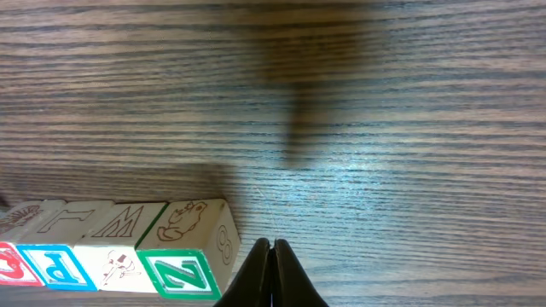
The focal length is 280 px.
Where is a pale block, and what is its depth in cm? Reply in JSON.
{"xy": [46, 246], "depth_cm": 11.7}
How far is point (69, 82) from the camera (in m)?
0.11
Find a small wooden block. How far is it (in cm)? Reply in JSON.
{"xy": [188, 247], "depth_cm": 10.5}
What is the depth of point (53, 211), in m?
0.14
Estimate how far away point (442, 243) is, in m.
0.12
